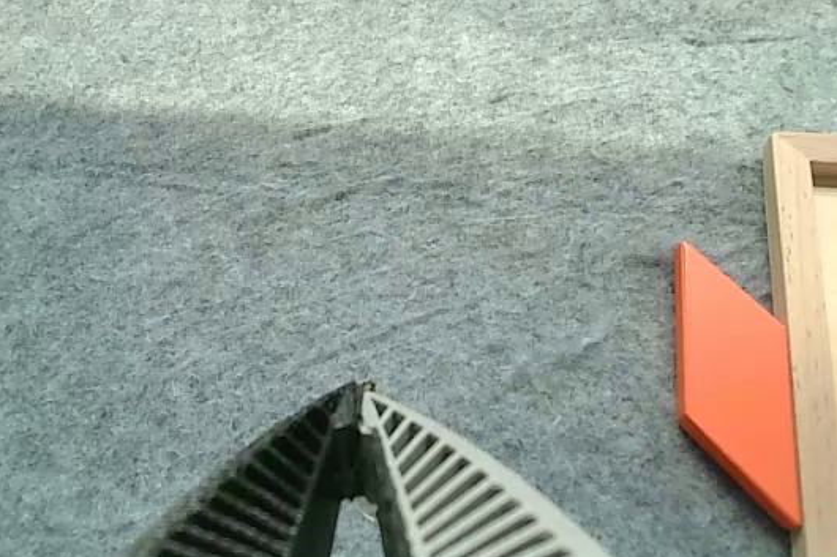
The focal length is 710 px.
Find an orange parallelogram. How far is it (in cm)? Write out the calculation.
Pixel: (731, 379)
Opposite edges: (676, 390), (789, 381)
Size in the image = sqrt((789 - 676)^2 + (390 - 381)^2) = 113 px
Actual size ≈ 2.6 cm
Distance = focal length * actual size / size in the image = 710 * 2.6 / 113 = 16.3 cm
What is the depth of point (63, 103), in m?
0.241
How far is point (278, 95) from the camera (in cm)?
23.3
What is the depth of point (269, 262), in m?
0.209
